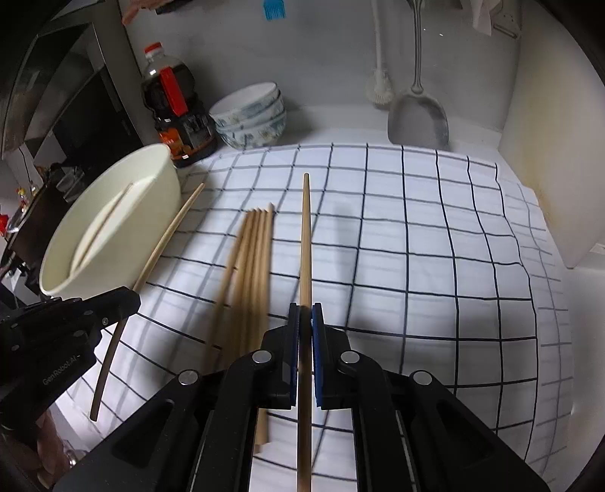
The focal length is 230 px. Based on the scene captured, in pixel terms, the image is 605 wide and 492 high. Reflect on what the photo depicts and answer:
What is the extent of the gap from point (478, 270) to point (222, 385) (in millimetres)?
223

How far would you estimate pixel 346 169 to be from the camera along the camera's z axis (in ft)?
0.898

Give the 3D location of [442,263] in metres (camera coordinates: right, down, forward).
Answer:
(0.128, 0.005, 0.189)

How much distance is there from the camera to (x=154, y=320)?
19.7cm

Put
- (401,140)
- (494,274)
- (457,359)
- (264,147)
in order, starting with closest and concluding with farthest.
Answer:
(457,359), (494,274), (401,140), (264,147)

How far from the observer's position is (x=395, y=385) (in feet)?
0.222

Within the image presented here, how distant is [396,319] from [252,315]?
0.389 feet

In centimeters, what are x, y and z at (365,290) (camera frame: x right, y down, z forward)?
(5.1, 2.7, 18.9)

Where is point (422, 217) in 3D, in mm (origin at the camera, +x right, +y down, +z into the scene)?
(126, -43, 223)

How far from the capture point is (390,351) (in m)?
0.157

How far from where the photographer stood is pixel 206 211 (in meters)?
0.281

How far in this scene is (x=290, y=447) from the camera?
12.4cm

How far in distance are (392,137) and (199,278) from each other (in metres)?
0.306

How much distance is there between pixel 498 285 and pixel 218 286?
27.1cm

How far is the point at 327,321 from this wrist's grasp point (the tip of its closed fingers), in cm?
5.4

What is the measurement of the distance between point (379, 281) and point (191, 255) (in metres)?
0.197

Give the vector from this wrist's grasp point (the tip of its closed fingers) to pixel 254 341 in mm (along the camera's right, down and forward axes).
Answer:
(-40, 30, 45)

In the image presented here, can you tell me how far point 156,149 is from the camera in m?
0.292

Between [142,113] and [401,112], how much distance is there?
1.664 feet

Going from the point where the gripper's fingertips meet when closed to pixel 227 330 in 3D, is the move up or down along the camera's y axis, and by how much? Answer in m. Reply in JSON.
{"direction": "down", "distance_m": 0.025}

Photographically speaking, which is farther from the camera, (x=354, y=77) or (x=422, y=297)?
(x=354, y=77)

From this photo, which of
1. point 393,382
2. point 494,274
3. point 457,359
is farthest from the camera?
point 494,274

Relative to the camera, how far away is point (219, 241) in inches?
9.67

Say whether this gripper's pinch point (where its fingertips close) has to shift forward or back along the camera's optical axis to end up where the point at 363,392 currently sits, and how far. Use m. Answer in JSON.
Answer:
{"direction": "back", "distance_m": 0.070}

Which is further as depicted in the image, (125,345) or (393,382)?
(125,345)

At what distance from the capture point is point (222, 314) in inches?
7.64
